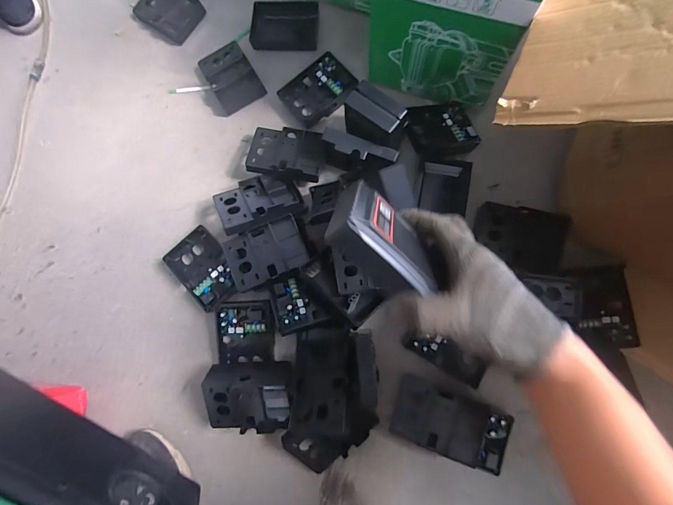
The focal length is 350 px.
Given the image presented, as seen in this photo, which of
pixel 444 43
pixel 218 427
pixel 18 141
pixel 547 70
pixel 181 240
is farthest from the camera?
pixel 18 141

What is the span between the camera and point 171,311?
0.608 metres

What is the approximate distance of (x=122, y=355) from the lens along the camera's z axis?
1.955 feet

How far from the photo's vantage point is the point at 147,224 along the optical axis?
61.8cm

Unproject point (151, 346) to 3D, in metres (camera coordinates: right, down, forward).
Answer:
(-0.309, 0.156, 0.600)

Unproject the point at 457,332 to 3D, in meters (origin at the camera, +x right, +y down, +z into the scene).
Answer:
(0.086, 0.056, 0.250)

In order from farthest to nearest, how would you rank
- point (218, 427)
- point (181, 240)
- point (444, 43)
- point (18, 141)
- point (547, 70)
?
point (18, 141)
point (181, 240)
point (218, 427)
point (444, 43)
point (547, 70)

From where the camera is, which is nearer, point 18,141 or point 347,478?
point 347,478

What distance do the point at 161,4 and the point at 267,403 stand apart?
0.741 meters

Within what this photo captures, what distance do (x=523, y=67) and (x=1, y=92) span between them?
0.875 meters

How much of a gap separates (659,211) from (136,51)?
2.867 ft

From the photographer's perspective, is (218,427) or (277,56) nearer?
(218,427)

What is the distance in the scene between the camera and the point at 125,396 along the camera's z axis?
58.2 cm

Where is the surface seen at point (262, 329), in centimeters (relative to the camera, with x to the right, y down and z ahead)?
(-11.5, 12.0, 55.8)

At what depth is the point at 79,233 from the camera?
0.631 metres

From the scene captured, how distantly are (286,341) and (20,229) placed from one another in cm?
52.0

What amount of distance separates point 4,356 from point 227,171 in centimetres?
48.3

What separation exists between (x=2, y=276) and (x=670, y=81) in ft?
3.108

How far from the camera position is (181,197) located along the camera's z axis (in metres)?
0.621

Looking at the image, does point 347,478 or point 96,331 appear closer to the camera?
point 347,478

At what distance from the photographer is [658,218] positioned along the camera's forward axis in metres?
0.422

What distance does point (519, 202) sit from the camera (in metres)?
0.600

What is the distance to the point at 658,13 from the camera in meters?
0.322
